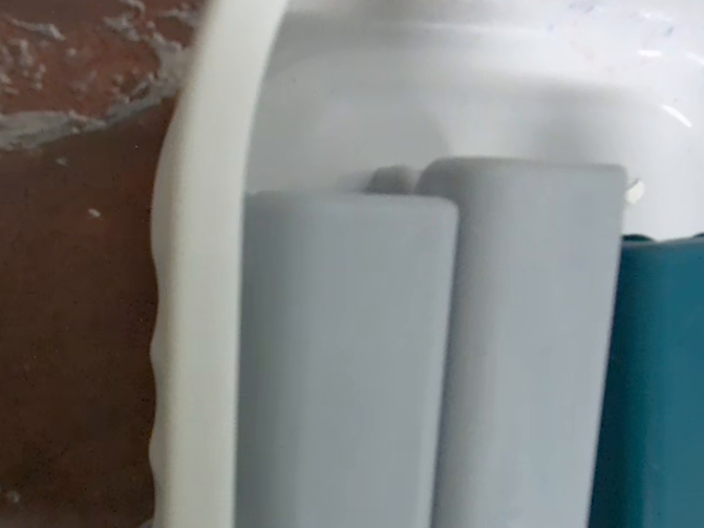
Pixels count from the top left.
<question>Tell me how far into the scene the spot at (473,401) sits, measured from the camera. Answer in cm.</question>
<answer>10.8 cm</answer>
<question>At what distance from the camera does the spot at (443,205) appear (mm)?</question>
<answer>101 mm</answer>
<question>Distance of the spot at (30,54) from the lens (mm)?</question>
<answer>106 mm</answer>
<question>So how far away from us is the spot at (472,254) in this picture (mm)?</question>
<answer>106 mm</answer>
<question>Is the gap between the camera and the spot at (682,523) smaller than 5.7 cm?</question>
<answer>no</answer>
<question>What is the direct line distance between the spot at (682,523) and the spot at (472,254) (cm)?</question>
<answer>6.4 cm</answer>
